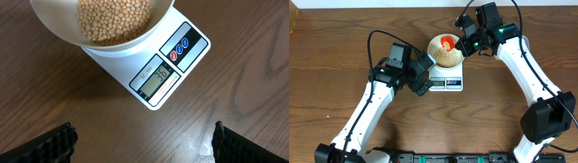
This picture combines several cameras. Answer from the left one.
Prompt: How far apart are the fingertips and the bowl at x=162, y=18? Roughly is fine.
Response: about 121 mm

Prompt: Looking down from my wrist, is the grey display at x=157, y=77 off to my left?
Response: nope

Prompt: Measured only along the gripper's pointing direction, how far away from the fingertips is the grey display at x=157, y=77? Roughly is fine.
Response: about 146 mm

